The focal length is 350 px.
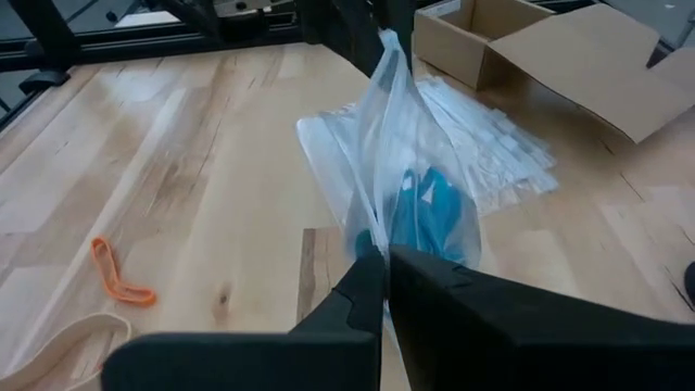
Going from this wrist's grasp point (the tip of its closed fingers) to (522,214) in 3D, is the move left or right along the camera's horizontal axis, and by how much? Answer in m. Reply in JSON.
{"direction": "right", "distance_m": 0.117}

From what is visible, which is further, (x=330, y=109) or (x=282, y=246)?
(x=330, y=109)

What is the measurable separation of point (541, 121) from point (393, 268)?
1.003 feet

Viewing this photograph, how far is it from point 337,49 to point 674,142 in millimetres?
296

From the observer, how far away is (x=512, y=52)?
0.304 m

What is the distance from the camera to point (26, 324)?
231 millimetres

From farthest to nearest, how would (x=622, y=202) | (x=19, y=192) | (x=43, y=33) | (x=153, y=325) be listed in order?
1. (x=43, y=33)
2. (x=19, y=192)
3. (x=622, y=202)
4. (x=153, y=325)

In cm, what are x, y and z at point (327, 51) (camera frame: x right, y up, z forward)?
(-3.0, 19.2, 46.1)

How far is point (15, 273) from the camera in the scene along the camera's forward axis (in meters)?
0.260

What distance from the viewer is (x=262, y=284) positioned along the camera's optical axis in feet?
0.779

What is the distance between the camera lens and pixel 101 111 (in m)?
0.409

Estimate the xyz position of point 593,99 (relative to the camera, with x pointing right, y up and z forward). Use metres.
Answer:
(0.195, 0.079, 0.279)

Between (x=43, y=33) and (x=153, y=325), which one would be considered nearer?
(x=153, y=325)

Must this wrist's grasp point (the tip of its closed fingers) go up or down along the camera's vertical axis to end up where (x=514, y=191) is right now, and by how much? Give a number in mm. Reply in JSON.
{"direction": "up", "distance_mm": 23}

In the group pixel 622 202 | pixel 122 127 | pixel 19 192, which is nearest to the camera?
pixel 622 202

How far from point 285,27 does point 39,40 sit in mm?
334

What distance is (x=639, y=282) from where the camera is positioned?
215 millimetres

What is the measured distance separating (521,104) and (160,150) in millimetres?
363

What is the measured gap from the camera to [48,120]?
40.5 cm

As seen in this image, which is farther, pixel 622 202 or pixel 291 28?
pixel 291 28

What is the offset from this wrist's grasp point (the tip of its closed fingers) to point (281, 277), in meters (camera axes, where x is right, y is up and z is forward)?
(-0.057, -0.036, 0.131)

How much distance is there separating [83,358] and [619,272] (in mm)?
338

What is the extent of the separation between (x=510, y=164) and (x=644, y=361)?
0.279m

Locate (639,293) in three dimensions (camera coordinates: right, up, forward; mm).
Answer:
(175, -58, 211)

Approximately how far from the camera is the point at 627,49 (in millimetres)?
326

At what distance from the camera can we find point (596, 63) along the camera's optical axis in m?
0.312

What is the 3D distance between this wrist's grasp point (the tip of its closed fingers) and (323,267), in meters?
0.139
